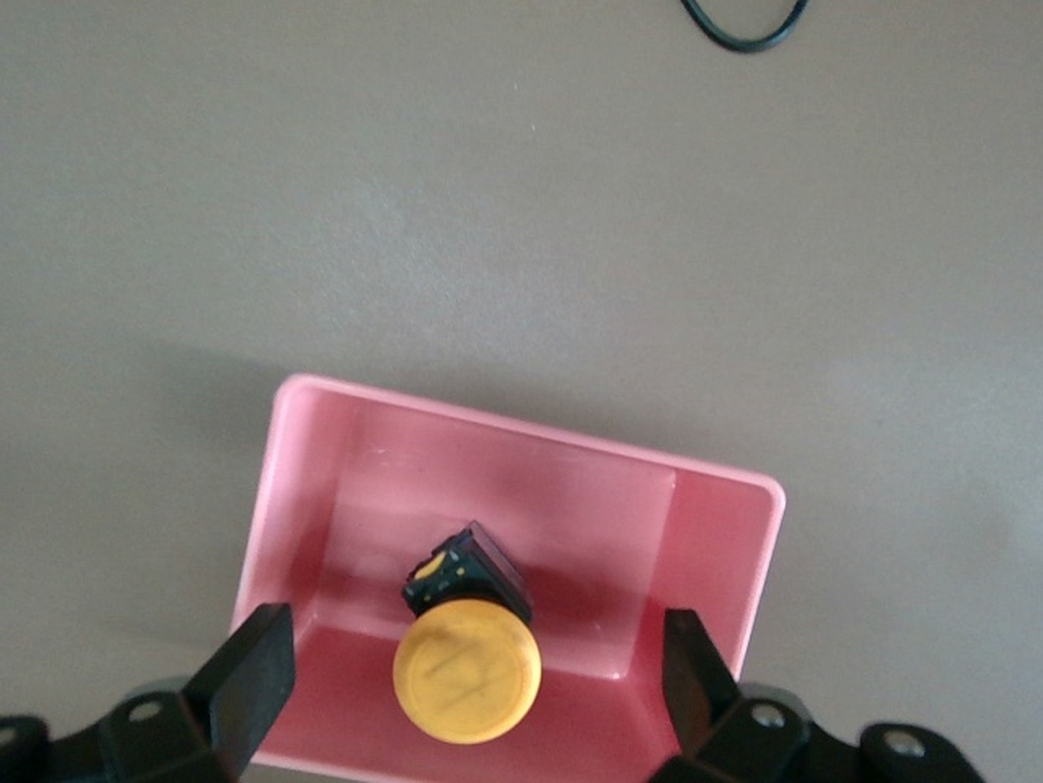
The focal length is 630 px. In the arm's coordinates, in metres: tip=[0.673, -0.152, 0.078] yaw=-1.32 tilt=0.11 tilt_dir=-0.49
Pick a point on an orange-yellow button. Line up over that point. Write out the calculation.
Orange-yellow button: pixel (466, 669)
Spot straight below the gripper: (483, 619)
Error right in the image ≈ -0.005 m
Error up in the image ≈ -0.012 m
Image right, in the arm's axes = (cos(yaw), sin(yaw)) = (cos(-1.32), sin(-1.32)) = (0.248, -0.969)
Image up, in the arm's axes = (-sin(yaw), cos(yaw)) = (0.969, 0.248)
Move = error right × image right + error up × image up = -0.005 × (0.248, -0.969) + (-0.012) × (0.969, 0.248) = (-0.013, 0.002) m
Target = tip + move = (0.673, -0.152) + (-0.013, 0.002) = (0.660, -0.150) m
Length of the move = √((-0.013)² + 0.002²) = 0.013 m
Lined up already (within 0.02 m)? 0.013 < 0.02, so yes
